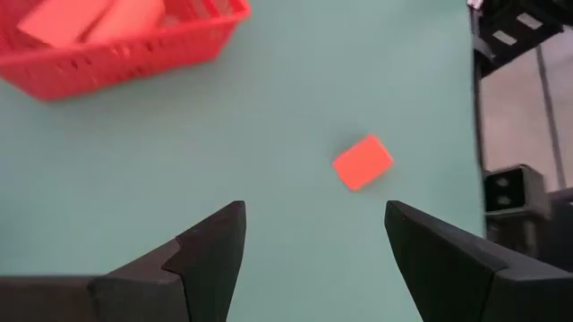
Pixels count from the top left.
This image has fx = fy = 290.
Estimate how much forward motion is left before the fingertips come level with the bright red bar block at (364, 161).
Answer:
13 cm from the fingertips.
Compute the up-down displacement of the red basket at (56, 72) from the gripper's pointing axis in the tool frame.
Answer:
5 cm up in the wrist view.
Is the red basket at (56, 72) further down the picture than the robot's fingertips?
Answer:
No.
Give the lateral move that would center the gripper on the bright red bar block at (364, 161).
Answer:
Should be 5 cm to the right.
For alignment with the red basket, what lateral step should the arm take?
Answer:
Roughly 14 cm to the left for the red basket.
